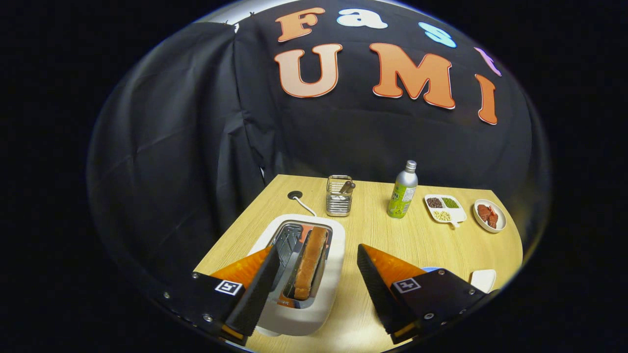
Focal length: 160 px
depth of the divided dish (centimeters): 43.2
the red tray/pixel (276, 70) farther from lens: not in the image
